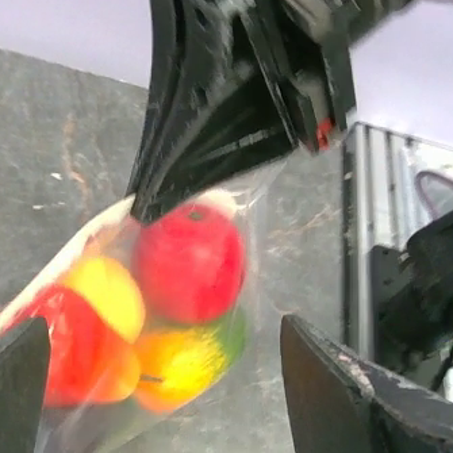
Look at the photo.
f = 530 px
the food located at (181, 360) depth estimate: 32.1 cm
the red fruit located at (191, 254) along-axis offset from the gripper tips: 11.6 cm
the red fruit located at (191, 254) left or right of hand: right
